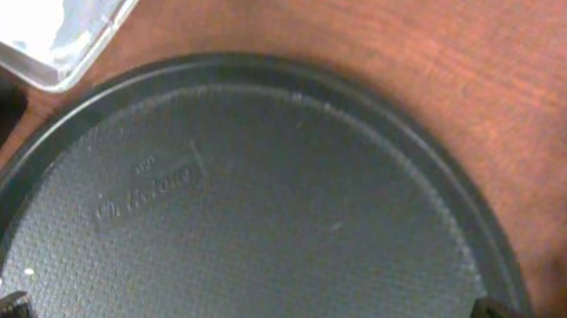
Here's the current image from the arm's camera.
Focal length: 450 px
what is distance of the spot at pixel (378, 181) to the camera
Give it in inches. Don't use digits.
Answer:
Eleven inches
what is distance of the spot at pixel (470, 127) to the camera
Give it in inches. Don't use digits.
Answer:
Eleven inches
what is distance of the spot at pixel (429, 64) to the camera
Give it in inches. Don't use digits.
Answer:
Twelve inches
what is distance of the spot at pixel (245, 279) to the camera
Give it in inches. Don't use digits.
Answer:
Eleven inches
what is distance of the spot at pixel (538, 116) to the camera
Give it in inches. Don't use digits.
Answer:
Eleven inches
what is distance of the spot at pixel (38, 288) to the camera
Give it in inches. Don't use digits.
Answer:
Twelve inches
